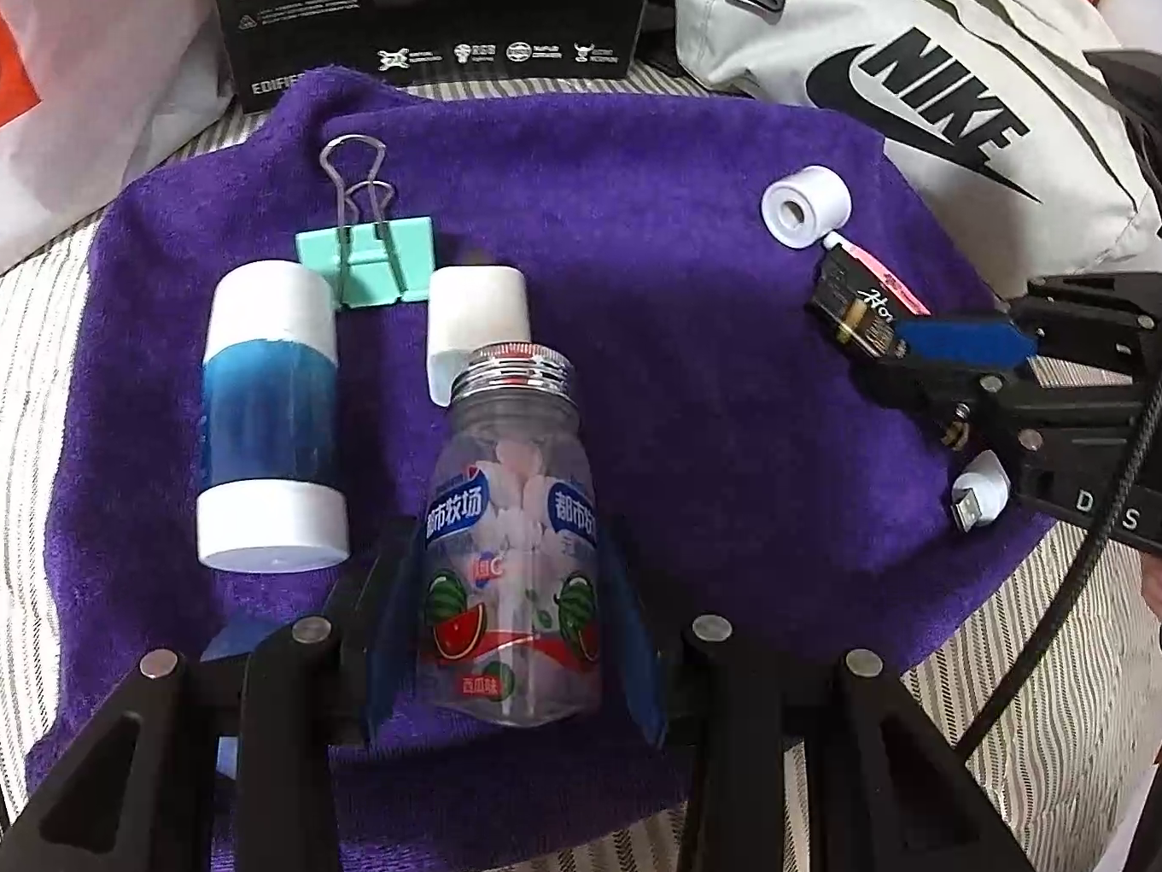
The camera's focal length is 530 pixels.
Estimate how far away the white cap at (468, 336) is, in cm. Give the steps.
Physical span ≈ 2.6 cm
Endpoints: (428, 336), (530, 336)
Span in the image = 530 − 428 = 102 px
Distance from the camera = focal length × physical span / span in the image = 530 × 2.6 / 102 = 13.5 cm
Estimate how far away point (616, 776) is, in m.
0.10
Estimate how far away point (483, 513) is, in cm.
9.6
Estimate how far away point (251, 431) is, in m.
0.10
